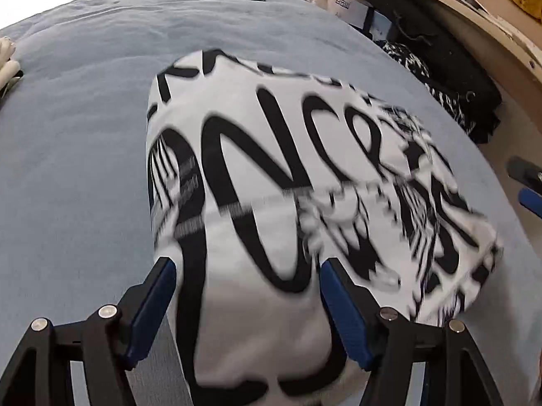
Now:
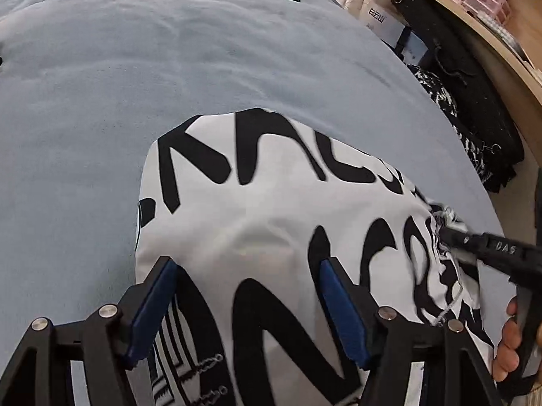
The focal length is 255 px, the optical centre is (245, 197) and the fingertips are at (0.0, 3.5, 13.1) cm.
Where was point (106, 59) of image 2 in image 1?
[112, 58]
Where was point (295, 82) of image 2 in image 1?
[263, 57]
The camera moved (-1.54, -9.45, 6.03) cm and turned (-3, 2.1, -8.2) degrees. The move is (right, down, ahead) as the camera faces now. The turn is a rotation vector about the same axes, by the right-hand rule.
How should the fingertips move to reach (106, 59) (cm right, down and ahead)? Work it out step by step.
In image 1: (112, 58)
Lens distortion: too large to triangulate
Depth ≈ 22.4 cm
Right of the camera ≈ -15.6 cm
Down from the camera ≈ -15.5 cm
Offset = (right, down, depth) - fingertips = (-15.6, -15.5, 22.4) - (0.0, 3.5, 13.1) = (-15.6, -19.0, 9.3) cm
Is that point where the fingertips would close? no
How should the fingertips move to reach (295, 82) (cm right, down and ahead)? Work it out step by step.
In image 1: (263, 57)
Lens distortion: too large to triangulate
Depth ≈ 27.3 cm
Right of the camera ≈ 5.9 cm
Down from the camera ≈ -13.5 cm
Offset = (right, down, depth) - fingertips = (5.9, -13.5, 27.3) - (0.0, 3.5, 13.1) = (5.9, -17.0, 14.2) cm
Is that point where the fingertips would close? no
